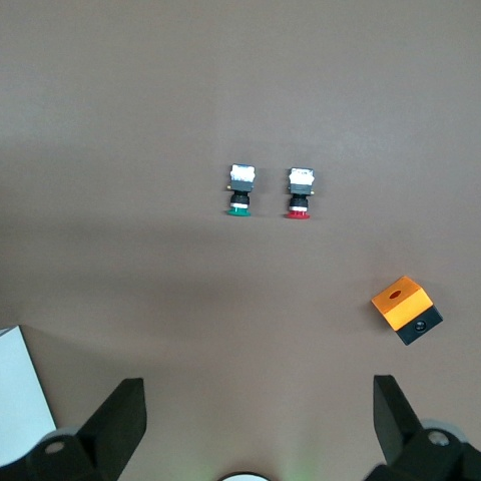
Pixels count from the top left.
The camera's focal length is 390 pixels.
Any idea how wide the orange block is in centimeters?
7.0cm
Give me the range from the camera to the orange block. Use centimeters.
59.2cm
